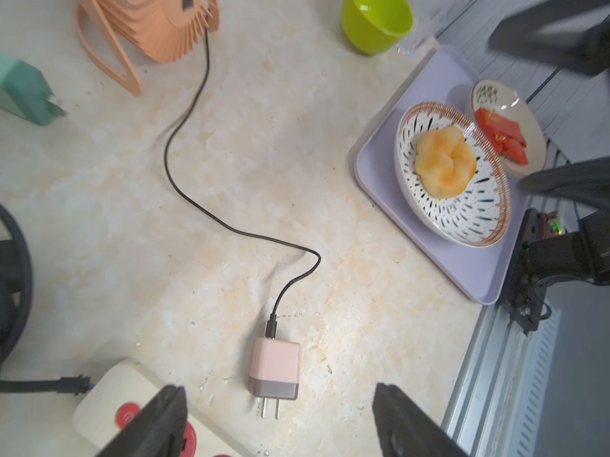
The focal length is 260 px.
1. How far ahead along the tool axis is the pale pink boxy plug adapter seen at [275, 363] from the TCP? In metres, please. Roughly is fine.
~0.10m
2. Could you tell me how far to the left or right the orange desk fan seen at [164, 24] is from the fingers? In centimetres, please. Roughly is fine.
9cm to the left
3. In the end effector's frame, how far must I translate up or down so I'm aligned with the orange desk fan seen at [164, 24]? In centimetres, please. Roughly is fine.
14cm up
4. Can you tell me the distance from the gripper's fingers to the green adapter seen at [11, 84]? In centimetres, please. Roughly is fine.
~27cm
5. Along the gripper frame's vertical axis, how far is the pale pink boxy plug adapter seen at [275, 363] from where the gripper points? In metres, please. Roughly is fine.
0.10m down
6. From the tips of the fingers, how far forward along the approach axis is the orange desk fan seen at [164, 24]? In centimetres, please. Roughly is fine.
~21cm
